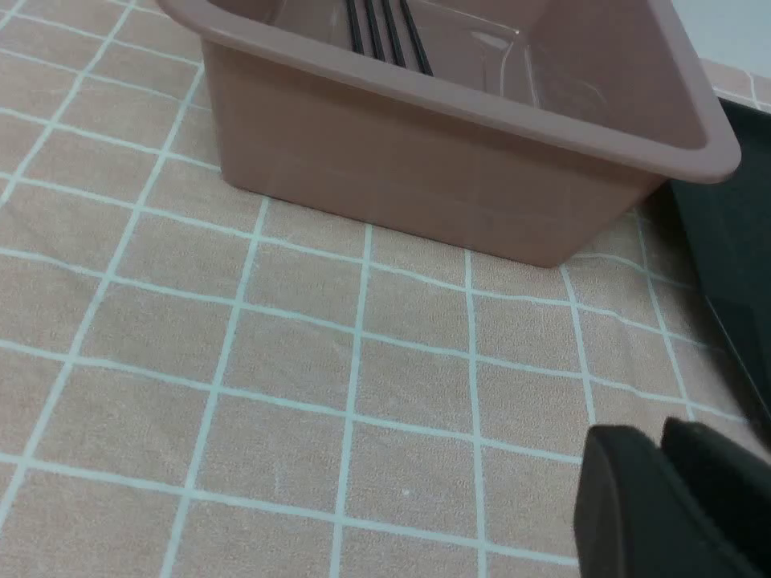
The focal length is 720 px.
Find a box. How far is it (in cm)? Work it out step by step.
Position in the image: (414, 169)
Edges: (218, 133), (734, 133)
Span in pixels = 734 − 218 = 516 px
Actual span ≈ 21.3 cm
Distance = focal length × actual span ÷ span in pixels = 720 × 21.3 ÷ 516 = 29.7 cm
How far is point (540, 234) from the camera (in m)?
0.325
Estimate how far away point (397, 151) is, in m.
0.291
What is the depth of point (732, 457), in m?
0.104
